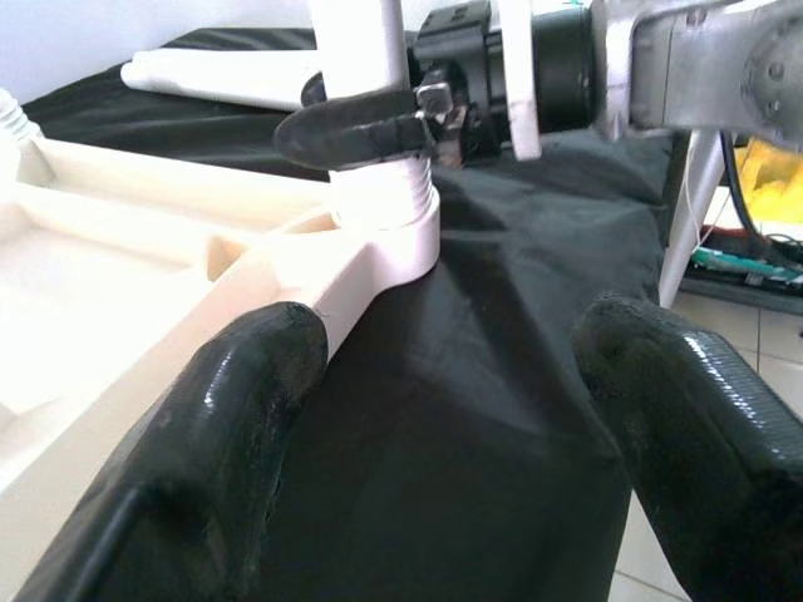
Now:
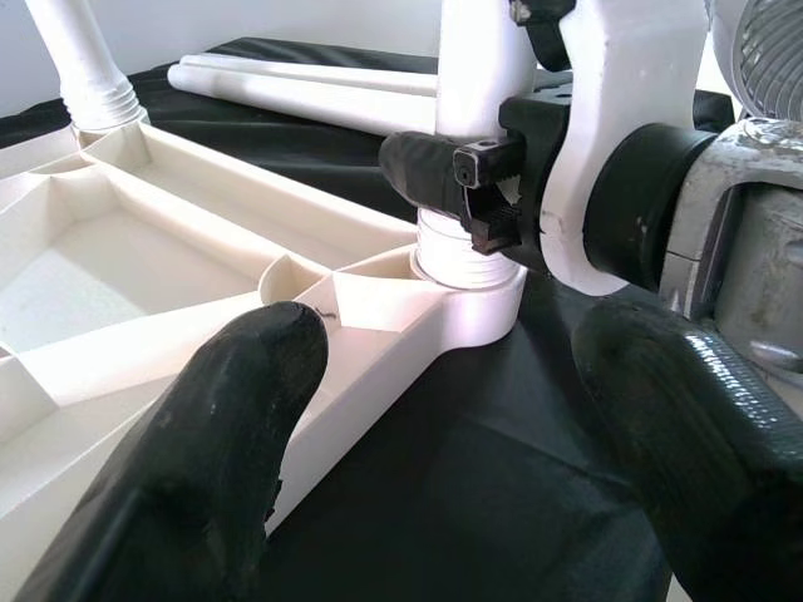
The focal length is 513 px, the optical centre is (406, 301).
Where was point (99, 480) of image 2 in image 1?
on the gripper
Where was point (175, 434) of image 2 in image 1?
on the gripper
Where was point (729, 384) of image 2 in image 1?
on the gripper
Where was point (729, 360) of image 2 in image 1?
on the gripper
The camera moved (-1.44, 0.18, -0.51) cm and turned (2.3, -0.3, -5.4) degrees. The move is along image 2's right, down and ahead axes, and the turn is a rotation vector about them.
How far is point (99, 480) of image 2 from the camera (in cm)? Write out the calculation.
Match in image 1: it moves with the camera, so can't triangulate
Estimated depth ~ 5.9 cm
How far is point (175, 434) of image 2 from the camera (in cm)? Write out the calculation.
Match in image 1: it moves with the camera, so can't triangulate
Estimated depth ~ 5.9 cm
